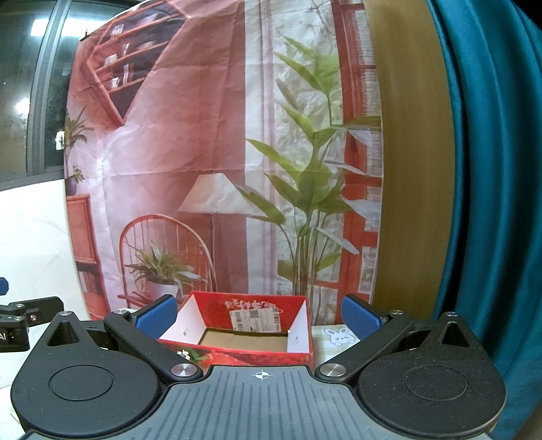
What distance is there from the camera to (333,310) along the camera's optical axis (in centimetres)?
75.2

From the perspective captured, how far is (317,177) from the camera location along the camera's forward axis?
0.68 metres

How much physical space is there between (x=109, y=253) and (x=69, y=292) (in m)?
0.46

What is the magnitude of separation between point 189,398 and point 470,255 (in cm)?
57.4

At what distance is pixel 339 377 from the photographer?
0.05 meters

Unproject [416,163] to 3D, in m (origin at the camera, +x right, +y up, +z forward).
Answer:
(0.466, 0.213, 0.620)

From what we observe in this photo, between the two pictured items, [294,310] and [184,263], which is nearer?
[294,310]

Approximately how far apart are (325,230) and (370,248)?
0.15 m

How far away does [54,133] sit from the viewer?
98.9 cm

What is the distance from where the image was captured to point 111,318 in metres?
0.08

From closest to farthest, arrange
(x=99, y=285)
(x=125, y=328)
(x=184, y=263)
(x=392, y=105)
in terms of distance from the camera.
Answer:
1. (x=125, y=328)
2. (x=392, y=105)
3. (x=184, y=263)
4. (x=99, y=285)

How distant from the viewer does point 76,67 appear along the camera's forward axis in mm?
751

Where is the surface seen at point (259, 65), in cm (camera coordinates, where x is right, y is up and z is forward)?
(0.4, 51.1, 63.4)

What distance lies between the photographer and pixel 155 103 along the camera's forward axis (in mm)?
728

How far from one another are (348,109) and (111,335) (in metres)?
0.73

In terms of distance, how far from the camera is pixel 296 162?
68.6 centimetres

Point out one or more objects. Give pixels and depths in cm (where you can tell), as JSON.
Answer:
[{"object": "red box", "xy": [243, 355], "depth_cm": 42.6}, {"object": "teal curtain", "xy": [491, 203]}]

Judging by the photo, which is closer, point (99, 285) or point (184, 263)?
point (184, 263)
